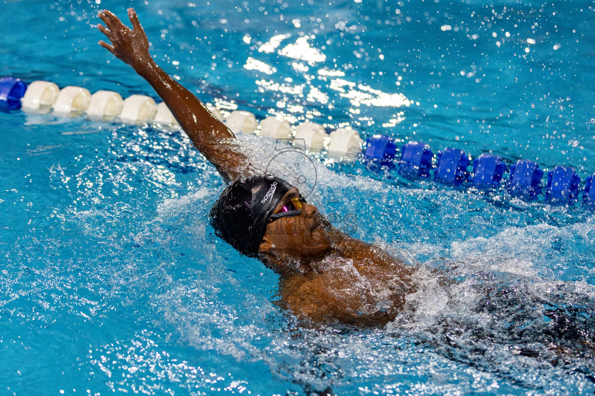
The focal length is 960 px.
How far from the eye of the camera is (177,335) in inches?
182

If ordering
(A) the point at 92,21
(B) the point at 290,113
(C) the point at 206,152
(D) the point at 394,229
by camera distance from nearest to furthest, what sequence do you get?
(C) the point at 206,152 < (D) the point at 394,229 < (B) the point at 290,113 < (A) the point at 92,21

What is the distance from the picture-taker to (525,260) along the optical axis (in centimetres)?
560

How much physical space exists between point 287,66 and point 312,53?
521mm

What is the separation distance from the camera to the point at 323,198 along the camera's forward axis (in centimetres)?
692

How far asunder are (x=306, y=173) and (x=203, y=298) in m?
2.54

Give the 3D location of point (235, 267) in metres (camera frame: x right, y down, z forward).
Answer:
(-0.36, 0.40, 5.53)

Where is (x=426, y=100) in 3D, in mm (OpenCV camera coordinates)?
(1343, -1020, 10031)

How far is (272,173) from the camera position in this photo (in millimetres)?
6320

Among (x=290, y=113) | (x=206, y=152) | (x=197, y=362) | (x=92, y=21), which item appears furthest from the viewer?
(x=92, y=21)

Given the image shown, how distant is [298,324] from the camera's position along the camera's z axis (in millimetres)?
4297

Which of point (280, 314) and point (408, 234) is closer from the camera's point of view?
point (280, 314)

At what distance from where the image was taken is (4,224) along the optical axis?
5840mm

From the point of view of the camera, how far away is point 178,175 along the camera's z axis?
7.38m

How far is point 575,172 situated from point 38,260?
4.51m

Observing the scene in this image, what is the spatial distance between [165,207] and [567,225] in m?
2.75

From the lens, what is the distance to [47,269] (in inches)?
205

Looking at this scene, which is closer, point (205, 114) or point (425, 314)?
point (425, 314)

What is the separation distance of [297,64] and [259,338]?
6896 millimetres

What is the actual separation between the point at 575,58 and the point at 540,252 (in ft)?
16.9

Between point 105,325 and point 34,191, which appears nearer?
point 105,325

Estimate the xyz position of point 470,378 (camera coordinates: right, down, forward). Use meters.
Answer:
(0.76, 0.79, 4.23)

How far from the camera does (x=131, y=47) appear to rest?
509 cm
